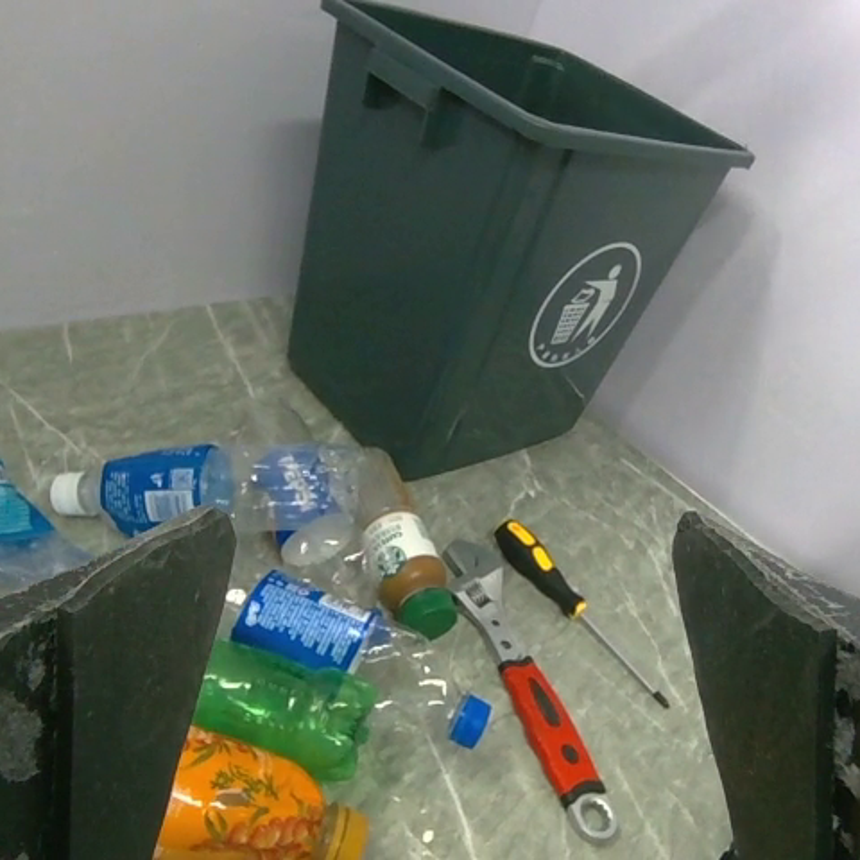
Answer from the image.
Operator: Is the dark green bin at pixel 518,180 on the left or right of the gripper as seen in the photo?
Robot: Right.
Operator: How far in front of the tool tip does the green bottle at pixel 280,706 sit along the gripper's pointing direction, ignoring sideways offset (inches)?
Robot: 2.9 inches.
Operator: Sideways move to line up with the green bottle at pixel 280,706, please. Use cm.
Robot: 10.7 centimeters to the left.
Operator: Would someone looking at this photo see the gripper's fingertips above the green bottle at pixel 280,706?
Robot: Yes.
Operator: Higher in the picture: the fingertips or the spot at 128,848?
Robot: The fingertips.
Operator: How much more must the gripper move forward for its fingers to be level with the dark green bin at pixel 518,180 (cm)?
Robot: 37.8 centimeters.
